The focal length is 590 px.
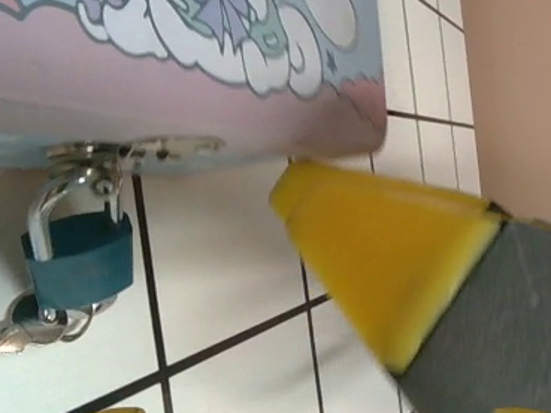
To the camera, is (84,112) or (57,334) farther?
(57,334)

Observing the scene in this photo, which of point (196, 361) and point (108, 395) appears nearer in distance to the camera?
point (108, 395)

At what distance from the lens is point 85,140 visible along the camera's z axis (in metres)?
0.12

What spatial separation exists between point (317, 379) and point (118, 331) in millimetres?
127

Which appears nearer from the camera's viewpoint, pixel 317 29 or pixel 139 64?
pixel 139 64

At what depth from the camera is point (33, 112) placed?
8.9cm

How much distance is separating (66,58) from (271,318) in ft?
0.60

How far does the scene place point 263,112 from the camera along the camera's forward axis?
0.417ft

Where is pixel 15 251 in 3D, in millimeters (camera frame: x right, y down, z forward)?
(-66, 12, 154)

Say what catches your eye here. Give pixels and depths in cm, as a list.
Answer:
- padlock (76, 261): 14.5 cm

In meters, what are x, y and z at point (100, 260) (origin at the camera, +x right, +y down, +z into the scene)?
(-0.043, 0.013, 0.149)

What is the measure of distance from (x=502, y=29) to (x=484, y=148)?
13.0cm

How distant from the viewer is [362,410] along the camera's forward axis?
0.32 m

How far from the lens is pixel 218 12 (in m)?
0.11

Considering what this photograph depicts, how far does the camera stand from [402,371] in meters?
0.10

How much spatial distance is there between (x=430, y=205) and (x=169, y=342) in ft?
0.39

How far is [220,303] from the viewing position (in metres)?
0.22

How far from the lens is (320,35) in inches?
5.90
